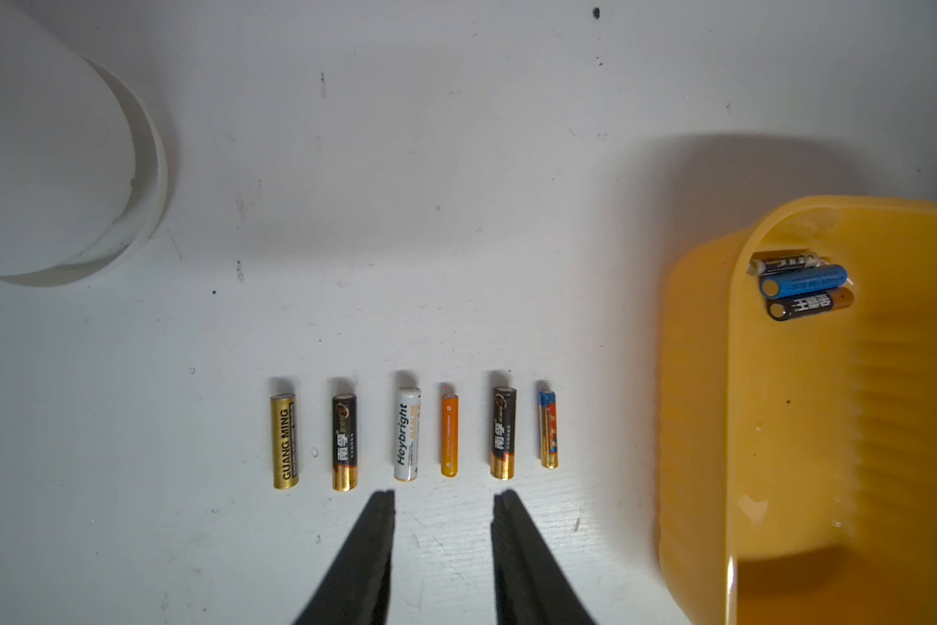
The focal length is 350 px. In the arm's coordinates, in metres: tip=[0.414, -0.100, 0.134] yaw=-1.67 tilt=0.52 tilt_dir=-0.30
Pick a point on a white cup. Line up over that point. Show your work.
White cup: pixel (60, 162)
Going straight down, the gripper lands at: (426, 402)
Offset right in the image ≈ -0.160 m
Offset up in the image ≈ 0.112 m
Image right, in the arm's axes = (cos(yaw), sin(yaw)) = (cos(-1.67), sin(-1.67)) = (-0.099, -0.995)
Image up, in the arm's axes = (-sin(yaw), cos(yaw)) = (0.995, -0.099)
Move = offset right × image right + offset up × image up = -0.160 × (-0.099, -0.995) + 0.112 × (0.995, -0.099) = (0.127, 0.148) m
Target = tip + move = (0.414, -0.100) + (0.127, 0.148) = (0.541, 0.048) m
Length of the move = √(0.127² + 0.148²) = 0.195 m
Lined up already (within 0.02 m)? 0.195 ≥ 0.02, so no
